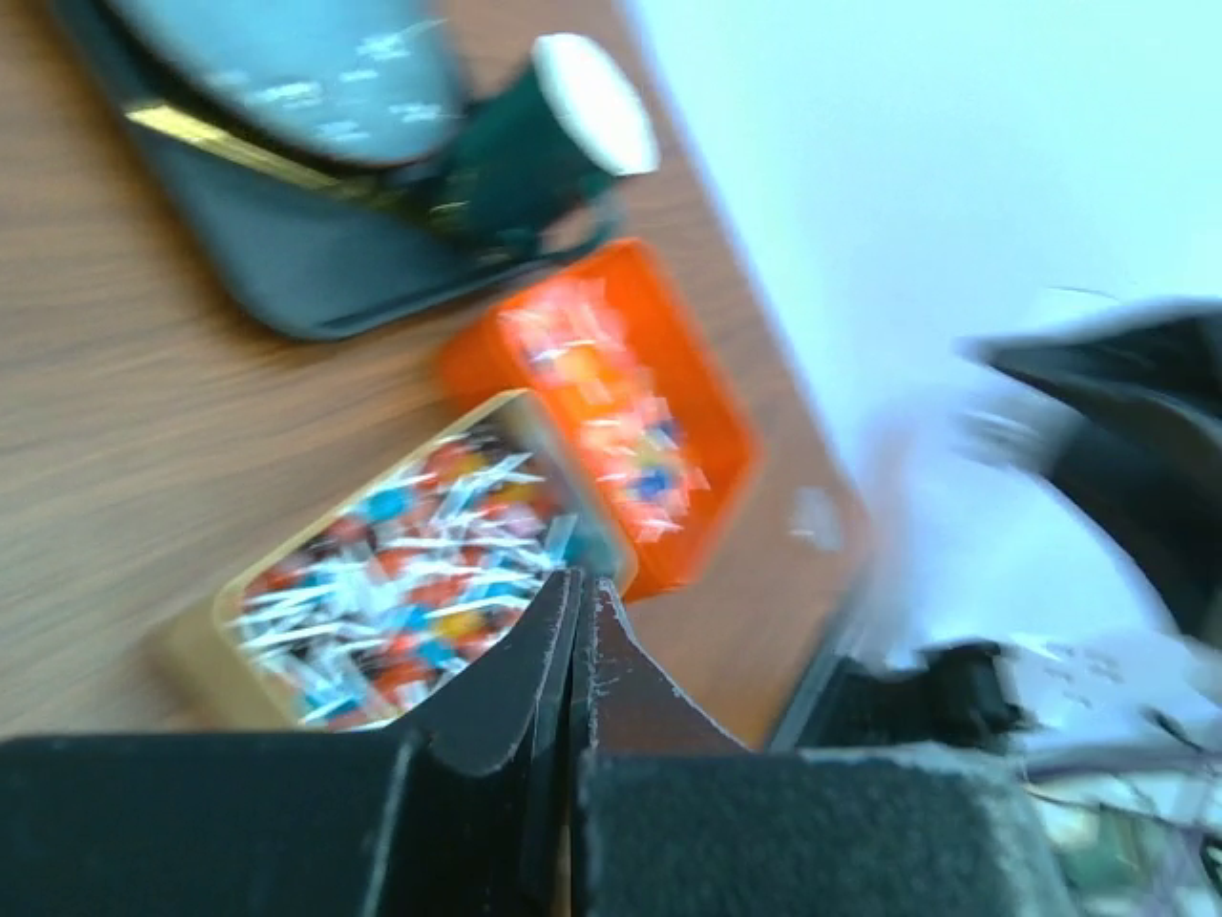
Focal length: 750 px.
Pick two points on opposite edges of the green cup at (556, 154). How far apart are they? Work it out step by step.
Real size ≈ 13.0 cm
Edge pixels: (487, 251), (619, 69)
Size in the image = √((619 - 487)² + (251 - 69)²) = 225 px
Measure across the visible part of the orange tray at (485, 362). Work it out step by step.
Real size ≈ 21.0 cm
Edge pixels: (529, 287), (698, 572)
Size in the image = √((698 - 529)² + (572 - 287)²) = 331 px
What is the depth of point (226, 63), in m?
0.340
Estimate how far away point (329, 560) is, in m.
0.303
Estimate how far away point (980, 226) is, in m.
0.761
